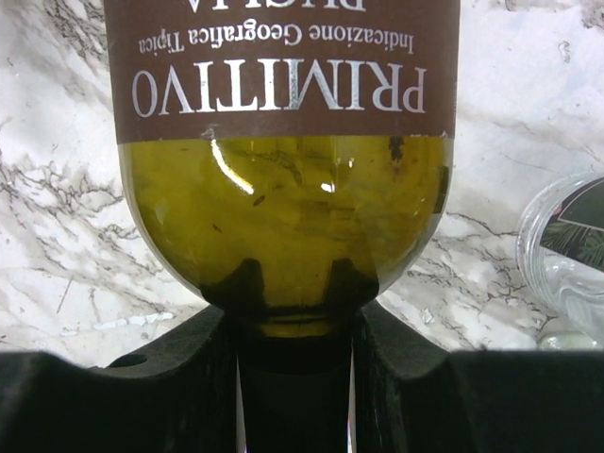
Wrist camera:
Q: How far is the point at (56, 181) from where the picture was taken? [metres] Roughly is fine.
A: 0.28
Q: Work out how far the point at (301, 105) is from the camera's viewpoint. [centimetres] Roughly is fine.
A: 7
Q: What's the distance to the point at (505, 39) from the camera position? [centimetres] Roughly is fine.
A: 24
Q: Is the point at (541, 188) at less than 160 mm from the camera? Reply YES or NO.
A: NO
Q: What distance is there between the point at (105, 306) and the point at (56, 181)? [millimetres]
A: 92
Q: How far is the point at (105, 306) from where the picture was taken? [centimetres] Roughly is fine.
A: 30
